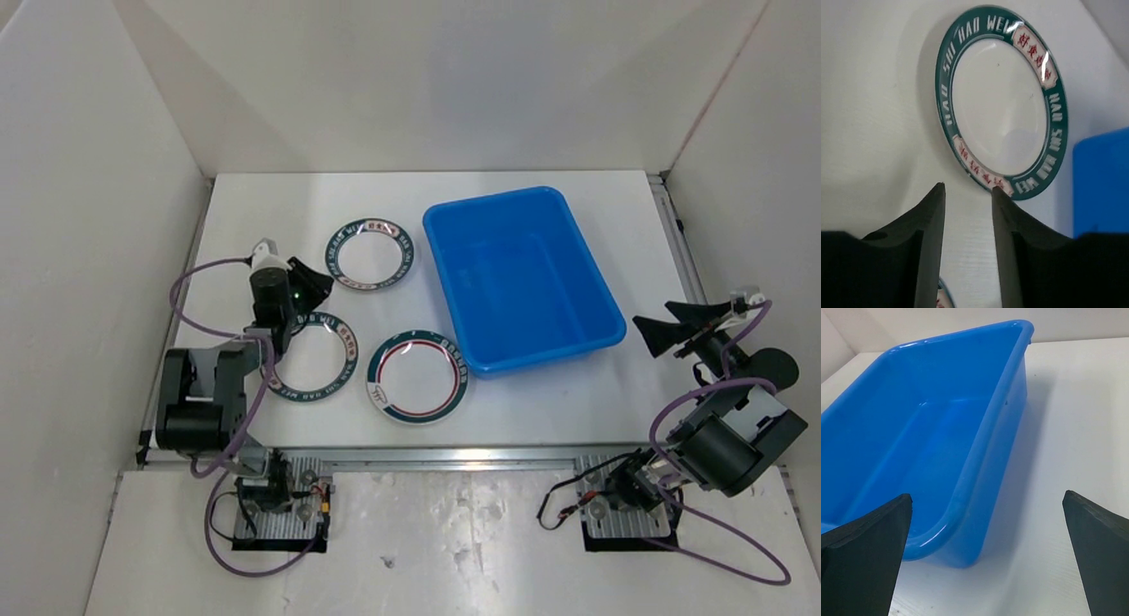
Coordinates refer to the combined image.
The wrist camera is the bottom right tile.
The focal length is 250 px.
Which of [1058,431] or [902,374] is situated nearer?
[1058,431]

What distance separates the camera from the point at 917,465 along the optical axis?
0.425 m

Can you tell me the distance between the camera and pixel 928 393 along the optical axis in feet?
1.685

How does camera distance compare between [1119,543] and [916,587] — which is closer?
[1119,543]

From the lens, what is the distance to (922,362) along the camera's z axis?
0.472 meters

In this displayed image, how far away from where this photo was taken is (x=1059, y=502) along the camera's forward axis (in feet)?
0.978

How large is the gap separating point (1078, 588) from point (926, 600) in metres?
0.162

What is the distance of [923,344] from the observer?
1.466 feet

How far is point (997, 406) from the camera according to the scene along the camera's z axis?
0.913 feet

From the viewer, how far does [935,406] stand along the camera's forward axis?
20.65 inches

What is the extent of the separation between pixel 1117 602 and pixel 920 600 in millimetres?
250

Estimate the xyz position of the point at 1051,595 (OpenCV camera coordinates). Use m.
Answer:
(0.075, 0.131, 0.239)

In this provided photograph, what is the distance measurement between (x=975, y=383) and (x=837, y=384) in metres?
0.557

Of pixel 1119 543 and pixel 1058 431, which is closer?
pixel 1119 543

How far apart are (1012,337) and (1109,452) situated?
226 mm

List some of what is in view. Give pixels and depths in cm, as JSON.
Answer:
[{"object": "bin", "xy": [911, 450], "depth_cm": 45.8}]

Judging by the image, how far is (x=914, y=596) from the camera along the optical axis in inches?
11.19

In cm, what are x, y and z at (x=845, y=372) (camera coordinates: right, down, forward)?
(-42.1, -29.5, 85.3)
